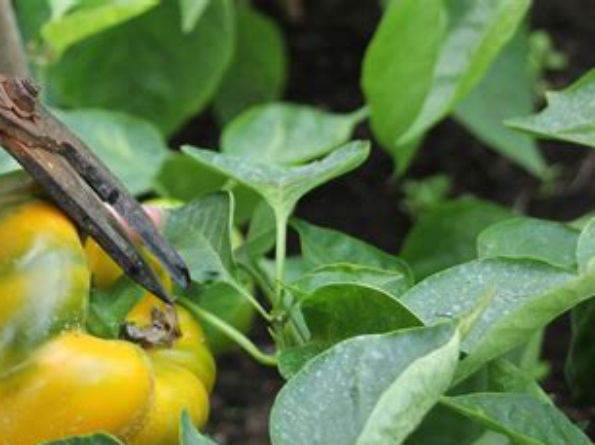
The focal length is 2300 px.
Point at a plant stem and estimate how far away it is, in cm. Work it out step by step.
Pixel: (279, 259)
Opposite edges: (277, 315), (280, 214)
Apparent size = √((280 − 277)² + (315 − 214)²) = 101 px
Actual size ≈ 2.8 cm
Depth = focal length × actual size / apparent size = 2300 × 2.8 / 101 = 63.8 cm
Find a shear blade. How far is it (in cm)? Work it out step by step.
Pixel: (117, 199)
Opposite edges: (39, 107), (189, 280)
Apparent size = √((189 − 39)² + (280 − 107)²) = 229 px
Actual size ≈ 6.0 cm
Depth = focal length × actual size / apparent size = 2300 × 6.0 / 229 = 60.3 cm
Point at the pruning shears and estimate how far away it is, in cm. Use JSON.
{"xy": [70, 177], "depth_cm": 59.7}
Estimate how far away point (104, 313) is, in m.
0.619
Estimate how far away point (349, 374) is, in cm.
52.4
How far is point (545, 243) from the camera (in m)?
0.647
